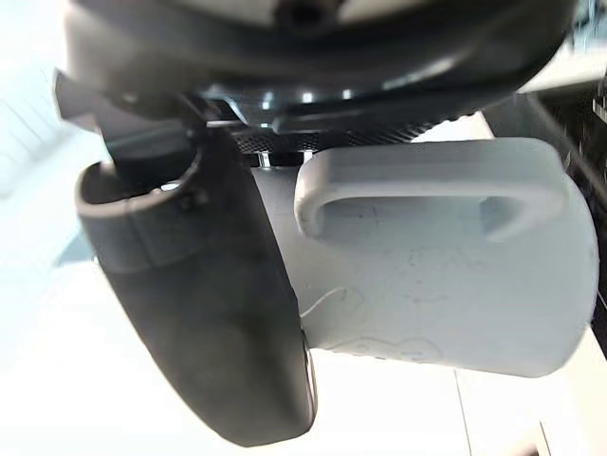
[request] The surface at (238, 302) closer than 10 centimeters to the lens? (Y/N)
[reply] Y
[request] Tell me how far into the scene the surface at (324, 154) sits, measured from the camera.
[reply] 7.0 centimeters or so.
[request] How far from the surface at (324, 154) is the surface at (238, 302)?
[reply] 4.0 centimeters
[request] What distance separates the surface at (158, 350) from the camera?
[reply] Depth: 6.2 centimeters.
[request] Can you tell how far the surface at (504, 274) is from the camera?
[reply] That's 7.5 centimeters.
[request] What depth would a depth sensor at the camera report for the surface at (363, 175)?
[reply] Roughly 6.5 centimeters from the viewpoint.
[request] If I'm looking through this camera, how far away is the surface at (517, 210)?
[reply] 7.0 centimeters.
